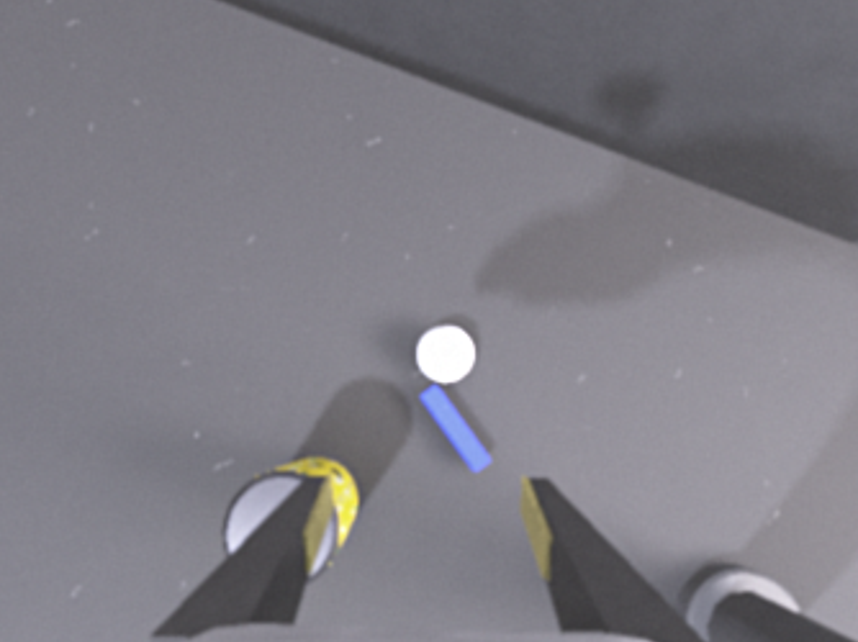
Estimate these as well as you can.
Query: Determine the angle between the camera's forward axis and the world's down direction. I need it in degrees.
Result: 13°
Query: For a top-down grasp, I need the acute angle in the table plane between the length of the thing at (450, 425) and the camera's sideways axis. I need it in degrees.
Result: 54°
